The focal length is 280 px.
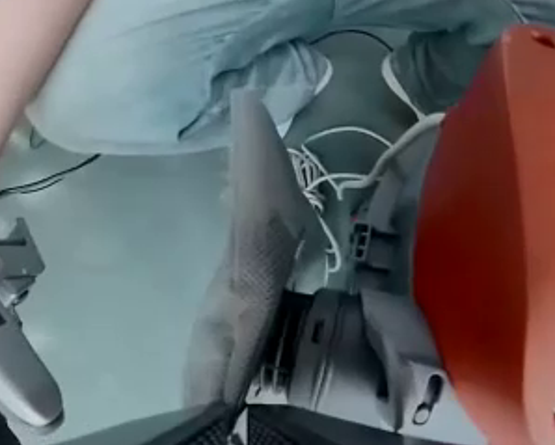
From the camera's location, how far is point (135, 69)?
253mm

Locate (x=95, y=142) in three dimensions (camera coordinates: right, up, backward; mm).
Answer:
(-209, 102, -291)

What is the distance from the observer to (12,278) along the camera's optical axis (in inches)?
5.52

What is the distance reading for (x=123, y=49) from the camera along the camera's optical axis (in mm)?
233

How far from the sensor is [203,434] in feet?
0.26

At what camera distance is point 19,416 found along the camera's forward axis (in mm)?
75

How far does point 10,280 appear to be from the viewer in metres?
0.14

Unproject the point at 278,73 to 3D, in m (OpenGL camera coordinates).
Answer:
(0.005, 0.221, -0.405)

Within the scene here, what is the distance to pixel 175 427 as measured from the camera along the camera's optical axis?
2.90 inches

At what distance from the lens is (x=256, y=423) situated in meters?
0.09

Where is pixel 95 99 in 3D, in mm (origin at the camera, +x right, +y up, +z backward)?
(-184, 136, -254)

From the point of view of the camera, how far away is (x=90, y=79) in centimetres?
23.6
